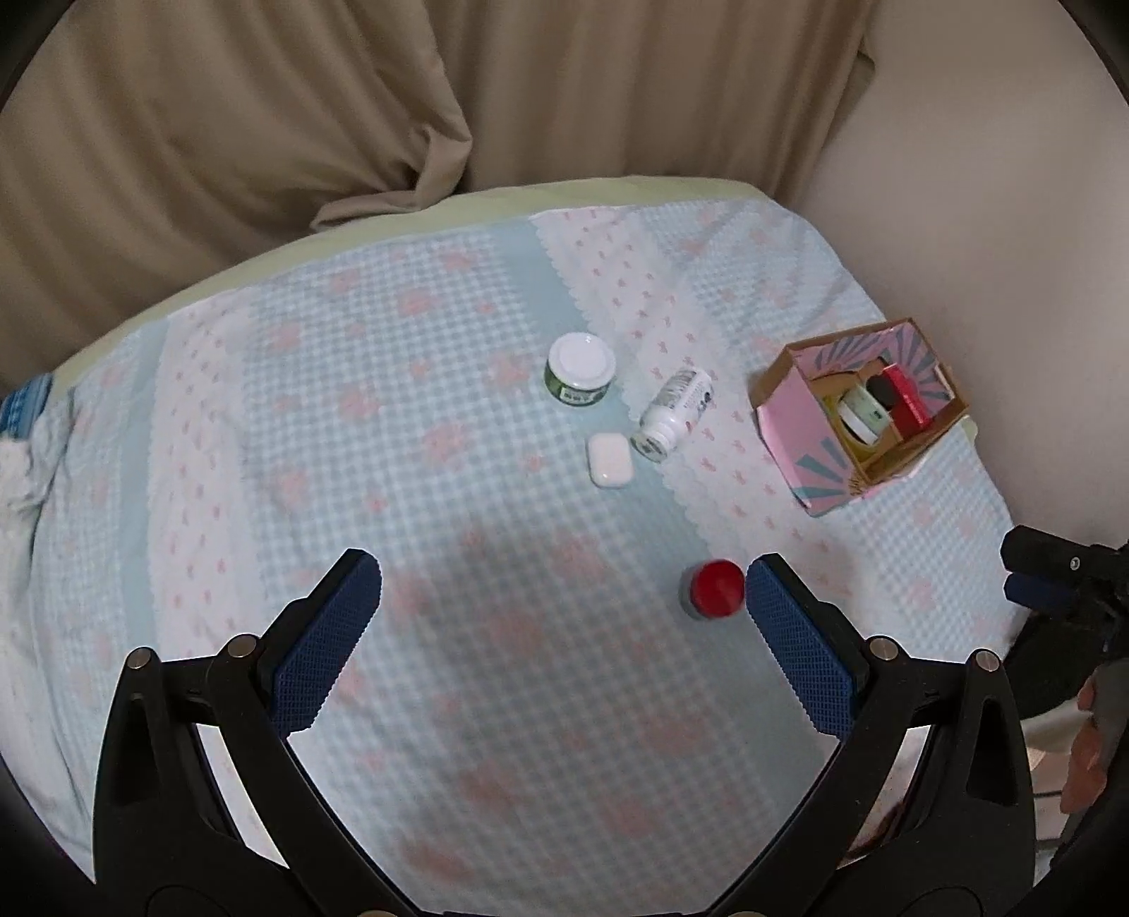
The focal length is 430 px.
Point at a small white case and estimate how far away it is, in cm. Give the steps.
Pixel: (609, 459)
Opposite edges: (587, 462), (632, 458)
Apparent size = √((632 − 587)² + (462 − 458)²) = 45 px
True size ≈ 4.6 cm
Distance = focal length × true size ÷ apparent size = 430 × 4.6 ÷ 45 = 44.0 cm
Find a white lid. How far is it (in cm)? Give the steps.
Pixel: (581, 369)
Opposite edges: (548, 361), (615, 361)
Apparent size = 615 − 548 = 67 px
True size ≈ 7.2 cm
Distance = focal length × true size ÷ apparent size = 430 × 7.2 ÷ 67 = 46.2 cm
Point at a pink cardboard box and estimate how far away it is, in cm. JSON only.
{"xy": [798, 424], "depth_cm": 42.8}
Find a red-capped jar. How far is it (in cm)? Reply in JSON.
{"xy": [715, 587], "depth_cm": 37.0}
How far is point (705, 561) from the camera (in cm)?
41.1
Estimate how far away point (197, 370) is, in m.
0.425
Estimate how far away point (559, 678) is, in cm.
34.0
